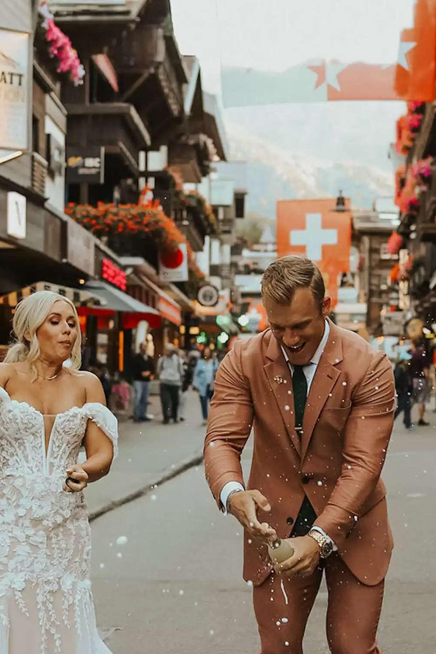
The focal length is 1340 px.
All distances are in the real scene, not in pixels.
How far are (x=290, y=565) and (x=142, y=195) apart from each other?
45.2 m

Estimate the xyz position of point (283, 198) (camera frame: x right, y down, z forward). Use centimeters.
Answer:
(61, -120, 1261)

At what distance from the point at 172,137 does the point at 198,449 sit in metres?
33.7

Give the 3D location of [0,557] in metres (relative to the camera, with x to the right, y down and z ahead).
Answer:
(-0.77, 0.82, 4.71)

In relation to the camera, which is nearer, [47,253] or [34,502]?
[34,502]

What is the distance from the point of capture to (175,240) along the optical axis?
149 ft

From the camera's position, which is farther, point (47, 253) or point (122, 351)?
point (122, 351)

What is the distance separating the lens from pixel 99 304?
103 ft

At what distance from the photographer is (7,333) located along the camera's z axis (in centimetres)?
2541

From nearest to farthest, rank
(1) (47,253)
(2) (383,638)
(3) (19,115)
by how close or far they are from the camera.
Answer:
(2) (383,638)
(3) (19,115)
(1) (47,253)

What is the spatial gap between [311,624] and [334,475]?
13.4ft

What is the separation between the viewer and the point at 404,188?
6611 cm

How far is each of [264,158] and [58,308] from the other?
7.65 metres

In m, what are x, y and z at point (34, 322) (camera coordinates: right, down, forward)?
(-0.67, -0.02, 4.85)

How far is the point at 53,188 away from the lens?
32.1 meters

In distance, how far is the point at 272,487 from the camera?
447 cm

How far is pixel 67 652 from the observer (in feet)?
15.4

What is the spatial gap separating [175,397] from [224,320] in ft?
153

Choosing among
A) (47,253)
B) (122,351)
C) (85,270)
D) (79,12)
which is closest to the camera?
(47,253)

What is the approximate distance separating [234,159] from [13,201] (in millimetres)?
9266

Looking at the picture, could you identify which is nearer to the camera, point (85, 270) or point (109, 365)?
point (85, 270)

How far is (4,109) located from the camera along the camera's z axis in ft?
64.9

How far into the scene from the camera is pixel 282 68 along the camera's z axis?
34.1ft
